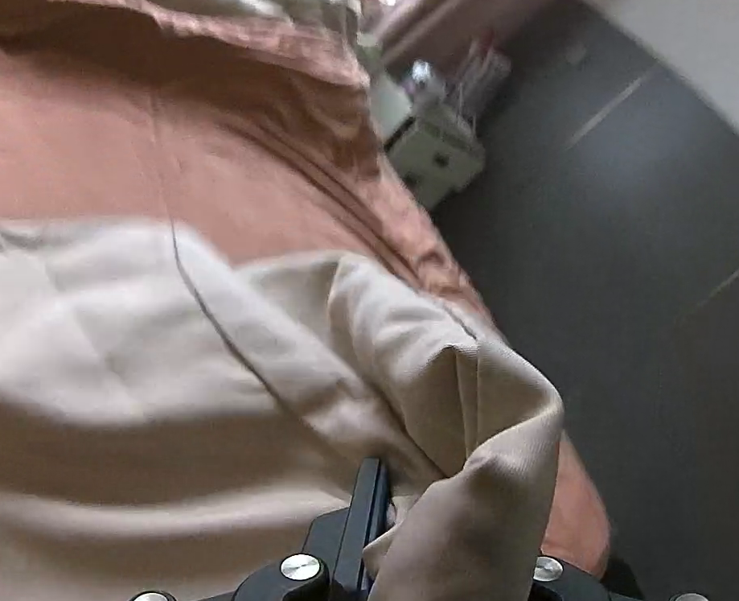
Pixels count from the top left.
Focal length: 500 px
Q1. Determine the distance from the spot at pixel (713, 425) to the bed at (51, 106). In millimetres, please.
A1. 1622mm

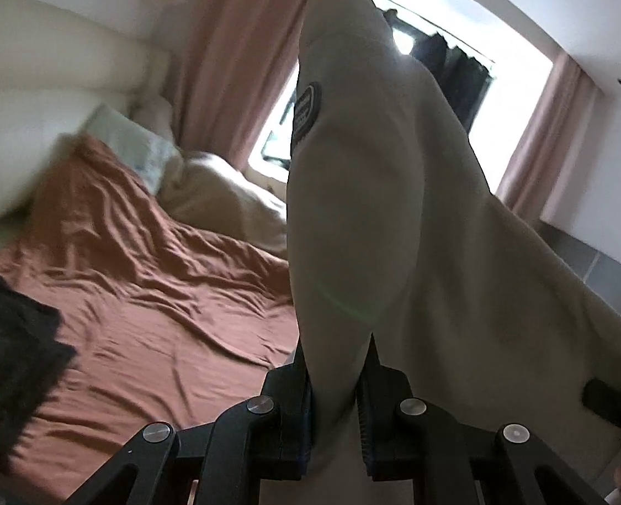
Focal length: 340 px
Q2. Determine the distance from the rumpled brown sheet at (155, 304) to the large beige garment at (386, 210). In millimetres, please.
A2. 833mm

